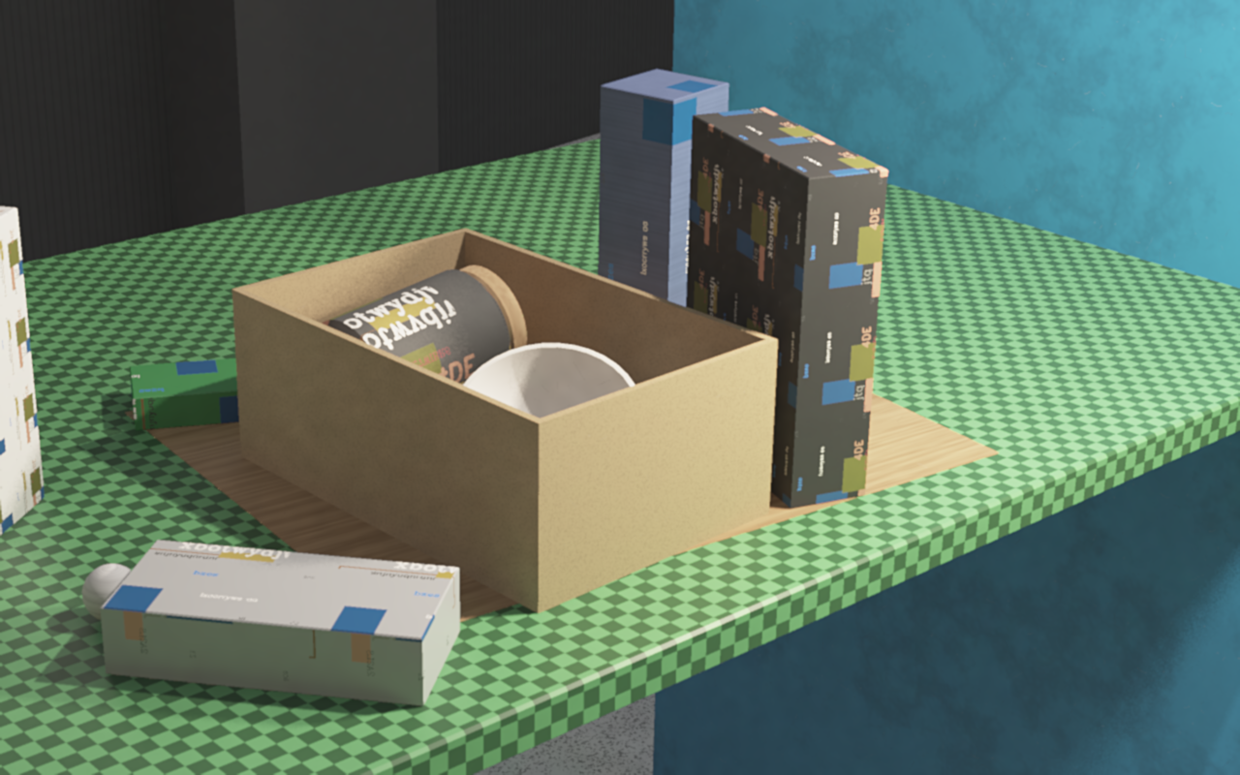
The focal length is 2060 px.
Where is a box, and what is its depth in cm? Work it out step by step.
Location: (283, 622)
Opposite edges: (103, 605), (455, 638)
Span in pixels = √((455 - 103)² + (638 - 605)²) = 354 px
True span ≈ 19.1 cm
Depth = focal length · true span / span in pixels = 2060 · 19.1 / 354 = 111.1 cm
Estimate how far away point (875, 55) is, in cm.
200.3
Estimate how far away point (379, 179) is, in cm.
444.2
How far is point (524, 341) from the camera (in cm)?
138.8
